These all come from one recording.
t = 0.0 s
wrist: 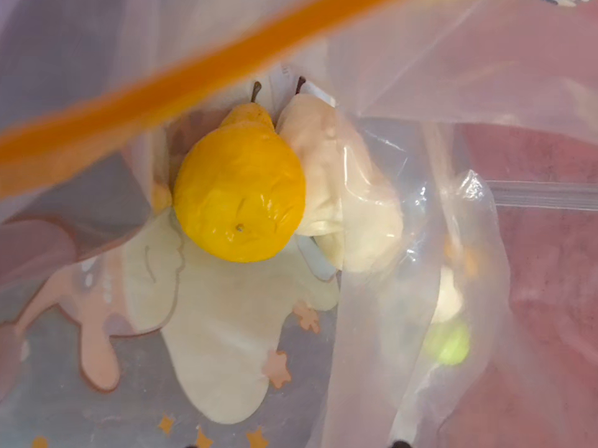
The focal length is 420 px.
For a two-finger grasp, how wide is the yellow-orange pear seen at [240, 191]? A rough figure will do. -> Around 69 millimetres.
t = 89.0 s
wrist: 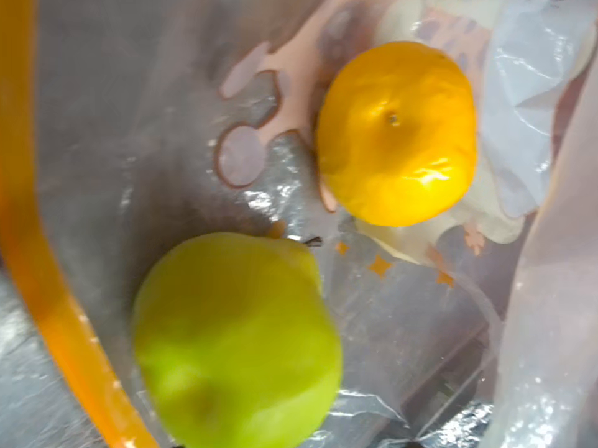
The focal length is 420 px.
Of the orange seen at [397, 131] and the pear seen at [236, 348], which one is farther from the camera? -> The orange.
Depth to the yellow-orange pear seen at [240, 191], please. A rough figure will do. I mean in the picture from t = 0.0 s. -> Around 208 millimetres.
